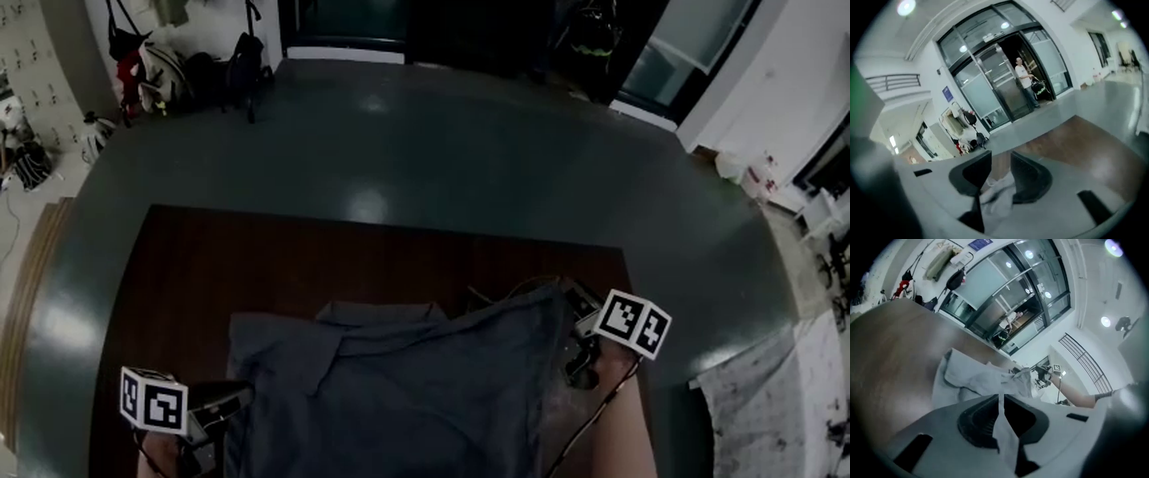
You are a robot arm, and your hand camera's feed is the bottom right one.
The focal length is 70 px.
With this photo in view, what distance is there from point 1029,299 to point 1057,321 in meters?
1.80

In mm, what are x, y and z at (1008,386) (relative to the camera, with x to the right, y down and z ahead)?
(35, 129, 320)

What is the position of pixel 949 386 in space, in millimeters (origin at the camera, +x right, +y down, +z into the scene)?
(-110, 59, 128)

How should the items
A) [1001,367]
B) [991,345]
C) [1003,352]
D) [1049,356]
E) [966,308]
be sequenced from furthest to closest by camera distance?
[1049,356] → [1003,352] → [991,345] → [966,308] → [1001,367]

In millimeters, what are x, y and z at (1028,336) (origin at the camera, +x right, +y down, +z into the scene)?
(1316, -1071, 3122)

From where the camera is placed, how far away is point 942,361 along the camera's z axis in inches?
5.86

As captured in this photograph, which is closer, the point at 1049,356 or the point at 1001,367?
the point at 1001,367

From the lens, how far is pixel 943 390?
4.47 inches

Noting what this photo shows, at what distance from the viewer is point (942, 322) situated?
0.23 metres

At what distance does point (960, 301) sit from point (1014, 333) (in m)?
2.16

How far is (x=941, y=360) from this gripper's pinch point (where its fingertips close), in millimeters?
173

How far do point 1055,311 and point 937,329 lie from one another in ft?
13.65

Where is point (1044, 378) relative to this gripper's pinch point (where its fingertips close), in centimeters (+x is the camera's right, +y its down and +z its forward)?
(31.5, 8.8, 36.1)

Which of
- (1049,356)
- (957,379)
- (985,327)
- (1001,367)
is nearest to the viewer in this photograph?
(957,379)

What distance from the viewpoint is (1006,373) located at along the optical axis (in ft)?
1.25

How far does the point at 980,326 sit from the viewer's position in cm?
213.3

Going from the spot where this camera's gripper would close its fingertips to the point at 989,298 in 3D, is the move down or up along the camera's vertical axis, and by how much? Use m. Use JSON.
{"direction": "up", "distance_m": 1.691}

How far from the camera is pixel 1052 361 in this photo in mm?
5527

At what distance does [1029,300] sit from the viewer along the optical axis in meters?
2.01

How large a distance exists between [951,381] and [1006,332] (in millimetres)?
2701

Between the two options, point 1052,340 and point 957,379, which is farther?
point 1052,340

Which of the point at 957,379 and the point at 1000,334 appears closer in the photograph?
the point at 957,379

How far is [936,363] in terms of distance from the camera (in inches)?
5.43

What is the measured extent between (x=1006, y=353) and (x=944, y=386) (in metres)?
3.43

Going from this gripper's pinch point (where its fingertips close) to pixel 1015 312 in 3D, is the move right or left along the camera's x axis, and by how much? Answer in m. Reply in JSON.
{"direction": "right", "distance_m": 0.512}

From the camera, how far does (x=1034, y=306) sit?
2167 mm

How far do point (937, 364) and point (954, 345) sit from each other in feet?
0.34
